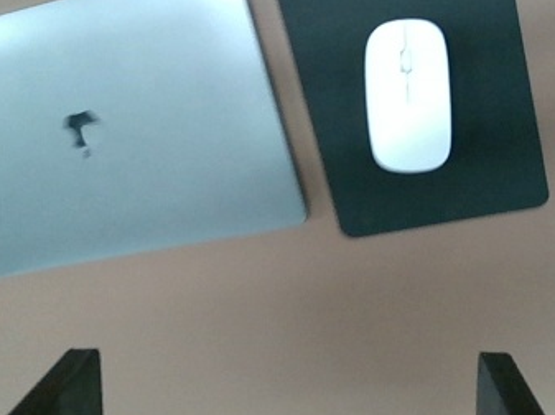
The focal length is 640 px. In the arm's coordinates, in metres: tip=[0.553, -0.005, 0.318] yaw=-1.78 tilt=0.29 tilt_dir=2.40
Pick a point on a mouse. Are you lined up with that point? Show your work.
Mouse: at (409, 68)
Going straight down, the gripper lands at: (379, 72)
Gap right in the picture ≈ 0.021 m
Gap up in the picture ≈ 0.003 m
Picture right, in the arm's axes = (cos(yaw), sin(yaw)) = (cos(-1.78), sin(-1.78)) = (-0.208, -0.978)
Picture up, in the arm's axes = (-sin(yaw), cos(yaw)) = (0.978, -0.208)
Move = gap right * picture right + gap up * picture up = 0.021 * (-0.208, -0.978) + 0.003 * (0.978, -0.208) = (-0.001, -0.021) m
Target = tip + move = (0.553, -0.005) + (-0.001, -0.021) = (0.552, -0.026) m
Length of the move = sqrt((-0.001)^2 + (-0.021)^2) = 0.021 m
Lined up (within 0.02 m)? 0.021 >= 0.02, so no
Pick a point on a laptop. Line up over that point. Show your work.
Laptop: at (101, 122)
Going straight down, the gripper lands at: (379, 72)
Gap right in the picture ≈ -0.217 m
Gap up in the picture ≈ -0.043 m
Picture right, in the arm's axes = (cos(yaw), sin(yaw)) = (cos(-1.78), sin(-1.78)) = (-0.208, -0.978)
Picture up, in the arm's axes = (-sin(yaw), cos(yaw)) = (0.978, -0.208)
Move = gap right * picture right + gap up * picture up = -0.217 * (-0.208, -0.978) + (-0.043) * (0.978, -0.208) = (0.003, 0.221) m
Target = tip + move = (0.553, -0.005) + (0.003, 0.221) = (0.556, 0.216) m
Length of the move = sqrt(0.003^2 + 0.221^2) = 0.221 m
Lined up before the move (within 0.02 m)? 0.221 >= 0.02, so no
